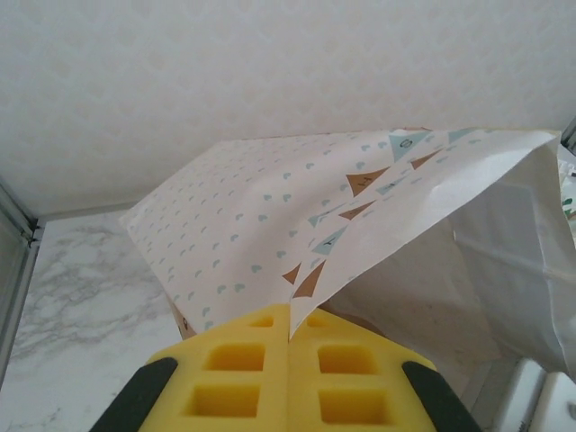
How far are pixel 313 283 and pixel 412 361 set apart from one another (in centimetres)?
2.9

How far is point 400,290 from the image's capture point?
0.561ft

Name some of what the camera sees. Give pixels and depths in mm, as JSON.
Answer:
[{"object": "patterned paper bag", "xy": [269, 207], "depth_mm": 145}]

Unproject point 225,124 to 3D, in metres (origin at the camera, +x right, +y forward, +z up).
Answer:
(-0.104, 0.599, 0.155)

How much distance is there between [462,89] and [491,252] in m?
0.64

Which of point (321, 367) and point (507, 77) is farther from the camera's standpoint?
point (507, 77)

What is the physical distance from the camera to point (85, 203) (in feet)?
2.19

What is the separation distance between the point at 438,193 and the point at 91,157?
2.083 ft

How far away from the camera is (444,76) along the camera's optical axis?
24.61 inches

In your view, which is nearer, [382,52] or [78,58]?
[78,58]

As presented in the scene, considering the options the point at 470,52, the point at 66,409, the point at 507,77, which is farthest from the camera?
the point at 507,77

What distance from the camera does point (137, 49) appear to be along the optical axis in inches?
18.76

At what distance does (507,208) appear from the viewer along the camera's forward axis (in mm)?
115

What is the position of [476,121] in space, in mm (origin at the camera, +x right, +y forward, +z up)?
(402, 735, 197)

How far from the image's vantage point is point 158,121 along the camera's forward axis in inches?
22.35

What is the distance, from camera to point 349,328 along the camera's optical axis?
77 mm

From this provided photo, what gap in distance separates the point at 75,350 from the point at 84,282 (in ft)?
0.37

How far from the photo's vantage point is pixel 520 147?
8.5 centimetres
